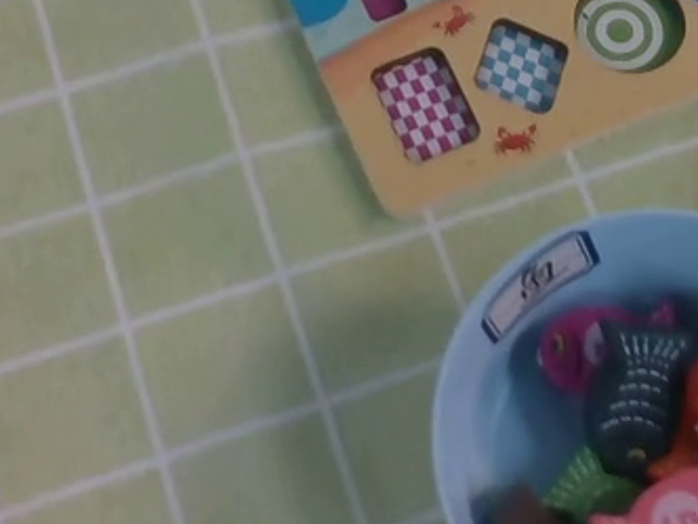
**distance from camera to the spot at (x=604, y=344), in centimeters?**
34 cm

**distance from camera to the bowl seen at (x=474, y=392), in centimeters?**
35 cm

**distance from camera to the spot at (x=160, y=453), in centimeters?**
37 cm

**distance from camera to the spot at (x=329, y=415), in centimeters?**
37 cm

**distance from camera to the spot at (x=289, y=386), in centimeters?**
37 cm

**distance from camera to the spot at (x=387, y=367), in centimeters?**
37 cm

